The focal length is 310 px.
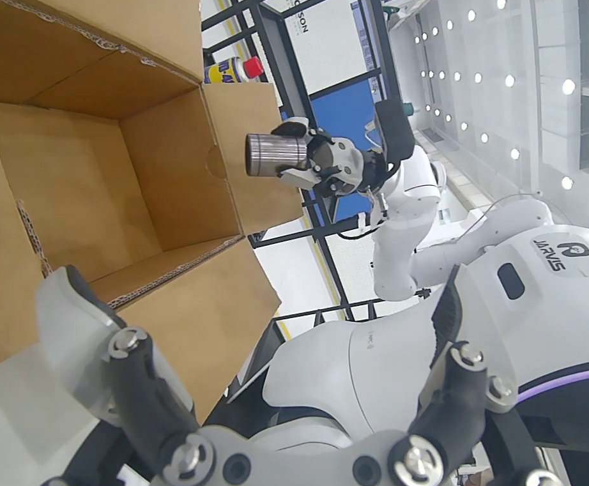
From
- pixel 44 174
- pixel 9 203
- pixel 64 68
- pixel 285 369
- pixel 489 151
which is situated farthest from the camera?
pixel 489 151

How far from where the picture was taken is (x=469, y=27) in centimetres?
496.1

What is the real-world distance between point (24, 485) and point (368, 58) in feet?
10.576

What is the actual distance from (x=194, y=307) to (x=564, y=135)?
5752 millimetres

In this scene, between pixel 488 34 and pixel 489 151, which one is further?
pixel 489 151

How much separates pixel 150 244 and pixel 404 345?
1.416ft

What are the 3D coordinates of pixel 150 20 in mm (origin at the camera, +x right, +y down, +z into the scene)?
(-153, -235, 323)

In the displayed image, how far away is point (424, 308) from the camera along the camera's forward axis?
0.503m

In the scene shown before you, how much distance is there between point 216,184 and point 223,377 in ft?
0.920

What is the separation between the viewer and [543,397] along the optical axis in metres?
0.310

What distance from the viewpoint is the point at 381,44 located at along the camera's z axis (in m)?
0.909

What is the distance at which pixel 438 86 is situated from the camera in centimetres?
590.7

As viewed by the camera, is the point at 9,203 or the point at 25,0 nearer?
the point at 9,203

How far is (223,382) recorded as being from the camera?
0.302m

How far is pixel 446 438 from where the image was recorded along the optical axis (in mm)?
61

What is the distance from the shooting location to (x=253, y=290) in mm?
428

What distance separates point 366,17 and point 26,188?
3.046 metres

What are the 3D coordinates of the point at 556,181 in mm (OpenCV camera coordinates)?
(4004, -955, 4432)

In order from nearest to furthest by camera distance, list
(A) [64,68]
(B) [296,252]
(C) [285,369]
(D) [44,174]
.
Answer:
(A) [64,68] → (D) [44,174] → (C) [285,369] → (B) [296,252]

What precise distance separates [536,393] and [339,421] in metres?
0.284

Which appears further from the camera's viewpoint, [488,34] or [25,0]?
[488,34]

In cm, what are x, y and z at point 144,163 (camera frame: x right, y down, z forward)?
(-23.4, -12.4, 48.2)

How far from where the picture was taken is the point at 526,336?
1.080ft
